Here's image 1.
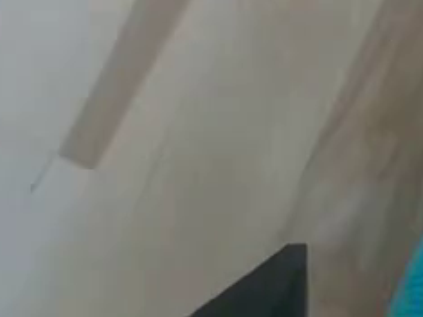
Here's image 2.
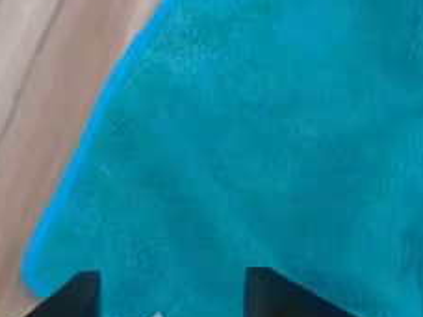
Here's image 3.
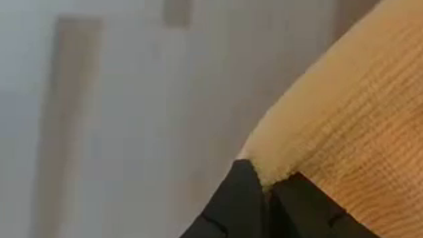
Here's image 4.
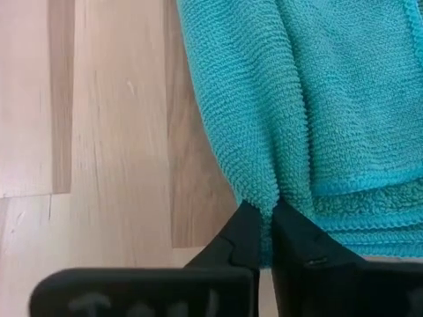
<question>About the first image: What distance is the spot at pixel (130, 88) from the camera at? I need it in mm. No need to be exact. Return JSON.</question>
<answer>{"answer_mm": 147}</answer>
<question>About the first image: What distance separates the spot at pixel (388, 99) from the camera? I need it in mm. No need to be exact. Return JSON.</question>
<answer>{"answer_mm": 152}</answer>
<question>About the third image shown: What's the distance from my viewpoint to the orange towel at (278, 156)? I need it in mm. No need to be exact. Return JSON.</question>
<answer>{"answer_mm": 106}</answer>
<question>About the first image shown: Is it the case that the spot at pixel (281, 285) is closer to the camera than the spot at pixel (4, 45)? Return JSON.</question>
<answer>{"answer": true}</answer>
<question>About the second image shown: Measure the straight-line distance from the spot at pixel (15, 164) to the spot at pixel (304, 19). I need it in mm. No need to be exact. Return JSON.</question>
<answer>{"answer_mm": 154}</answer>
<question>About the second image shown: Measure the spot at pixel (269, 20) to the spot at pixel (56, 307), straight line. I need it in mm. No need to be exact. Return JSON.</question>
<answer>{"answer_mm": 230}</answer>
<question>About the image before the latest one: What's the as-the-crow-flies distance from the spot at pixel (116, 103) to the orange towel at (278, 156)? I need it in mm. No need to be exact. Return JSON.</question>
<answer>{"answer_mm": 58}</answer>
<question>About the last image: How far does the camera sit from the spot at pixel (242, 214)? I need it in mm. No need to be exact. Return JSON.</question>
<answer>{"answer_mm": 88}</answer>
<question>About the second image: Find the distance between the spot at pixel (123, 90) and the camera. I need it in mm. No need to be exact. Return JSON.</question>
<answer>{"answer_mm": 251}</answer>
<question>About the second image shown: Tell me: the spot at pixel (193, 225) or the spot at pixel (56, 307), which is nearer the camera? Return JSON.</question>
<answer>{"answer": "spot at pixel (56, 307)"}</answer>
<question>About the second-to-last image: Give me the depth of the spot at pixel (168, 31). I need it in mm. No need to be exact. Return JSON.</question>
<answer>{"answer_mm": 136}</answer>
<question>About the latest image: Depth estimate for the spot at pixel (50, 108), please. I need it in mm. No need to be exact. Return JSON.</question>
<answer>{"answer_mm": 130}</answer>
